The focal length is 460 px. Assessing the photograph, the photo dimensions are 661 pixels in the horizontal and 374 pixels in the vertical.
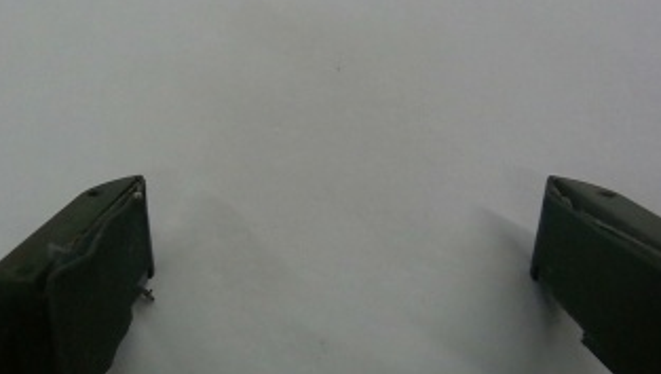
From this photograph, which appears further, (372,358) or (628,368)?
(372,358)

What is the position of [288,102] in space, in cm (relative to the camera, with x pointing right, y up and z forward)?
(-1.2, 2.4, 12.8)

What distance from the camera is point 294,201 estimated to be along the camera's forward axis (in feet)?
0.38

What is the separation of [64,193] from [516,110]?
12.3 centimetres

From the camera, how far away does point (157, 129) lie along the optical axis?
0.397ft

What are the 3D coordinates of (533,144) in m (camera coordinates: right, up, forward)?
(0.054, 0.011, 0.126)

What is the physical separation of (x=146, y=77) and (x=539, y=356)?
12.2 centimetres

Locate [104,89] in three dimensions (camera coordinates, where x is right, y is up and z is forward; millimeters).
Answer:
(-64, 28, 126)

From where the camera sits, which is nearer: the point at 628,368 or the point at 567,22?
the point at 628,368

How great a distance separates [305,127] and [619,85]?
93 millimetres

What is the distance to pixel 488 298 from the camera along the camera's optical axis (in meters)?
0.11

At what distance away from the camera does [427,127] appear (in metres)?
0.13

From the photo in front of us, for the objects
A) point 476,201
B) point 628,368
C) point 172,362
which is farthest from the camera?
point 476,201

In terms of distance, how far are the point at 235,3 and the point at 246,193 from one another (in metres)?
0.07

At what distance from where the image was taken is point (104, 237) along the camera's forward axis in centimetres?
7.0

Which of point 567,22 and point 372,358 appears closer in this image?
point 372,358

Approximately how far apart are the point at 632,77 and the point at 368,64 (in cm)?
7.8

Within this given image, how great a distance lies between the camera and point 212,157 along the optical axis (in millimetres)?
118

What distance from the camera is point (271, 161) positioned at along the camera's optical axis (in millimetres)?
119

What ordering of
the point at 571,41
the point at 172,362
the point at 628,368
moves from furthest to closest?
1. the point at 571,41
2. the point at 172,362
3. the point at 628,368

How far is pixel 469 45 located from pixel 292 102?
58 mm

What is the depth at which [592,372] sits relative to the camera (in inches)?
4.02

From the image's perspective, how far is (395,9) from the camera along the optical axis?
0.477 feet
